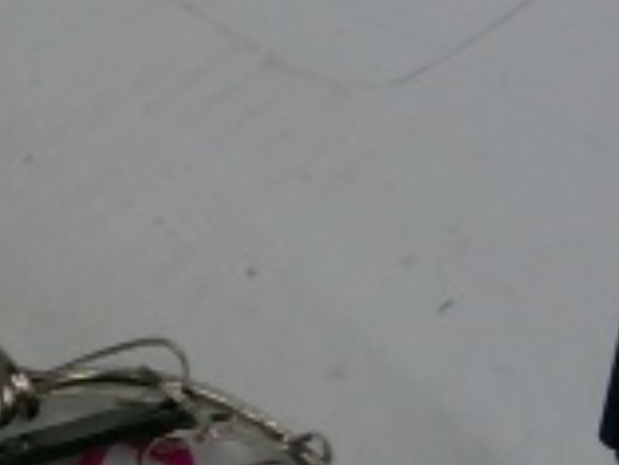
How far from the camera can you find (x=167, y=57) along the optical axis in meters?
0.256

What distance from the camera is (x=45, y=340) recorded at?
0.184 meters

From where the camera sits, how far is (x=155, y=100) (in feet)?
0.795

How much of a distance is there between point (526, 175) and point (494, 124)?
0.067 feet

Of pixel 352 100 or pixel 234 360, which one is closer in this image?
pixel 234 360

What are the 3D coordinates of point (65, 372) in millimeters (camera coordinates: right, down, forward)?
(-50, 29, 171)

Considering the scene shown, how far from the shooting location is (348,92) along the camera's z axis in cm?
25.5

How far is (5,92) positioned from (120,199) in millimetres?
55

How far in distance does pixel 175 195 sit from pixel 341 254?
0.044 metres

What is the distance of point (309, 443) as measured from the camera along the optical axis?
0.177 m

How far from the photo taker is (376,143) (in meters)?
0.242

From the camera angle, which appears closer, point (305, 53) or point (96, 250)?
point (96, 250)

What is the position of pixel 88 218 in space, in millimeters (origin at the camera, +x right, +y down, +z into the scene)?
(-55, -4, 210)

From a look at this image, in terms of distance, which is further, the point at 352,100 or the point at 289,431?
the point at 352,100

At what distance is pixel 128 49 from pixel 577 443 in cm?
16.0

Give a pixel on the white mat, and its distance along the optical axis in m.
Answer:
[376, 171], 0.235 m

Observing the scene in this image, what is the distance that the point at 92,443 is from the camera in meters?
0.160

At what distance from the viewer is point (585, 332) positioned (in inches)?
8.25
